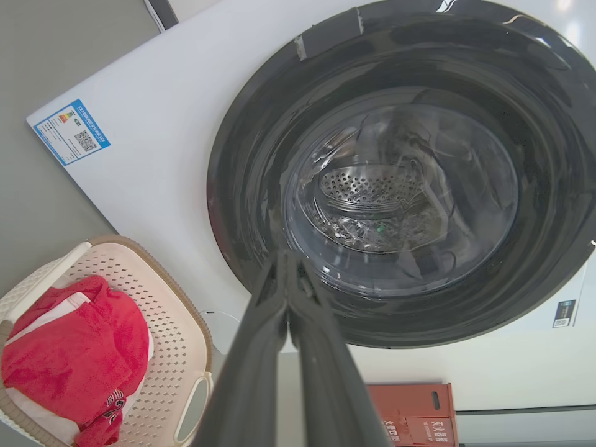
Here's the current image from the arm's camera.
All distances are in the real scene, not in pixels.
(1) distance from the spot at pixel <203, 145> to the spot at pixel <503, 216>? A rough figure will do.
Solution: 0.40 m
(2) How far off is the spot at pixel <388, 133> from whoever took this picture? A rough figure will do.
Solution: 0.37 m
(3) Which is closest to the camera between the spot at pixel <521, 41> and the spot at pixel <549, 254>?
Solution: The spot at pixel <521, 41>
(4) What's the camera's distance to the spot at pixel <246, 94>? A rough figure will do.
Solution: 0.33 m
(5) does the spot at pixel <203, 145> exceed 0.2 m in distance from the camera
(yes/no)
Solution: Yes
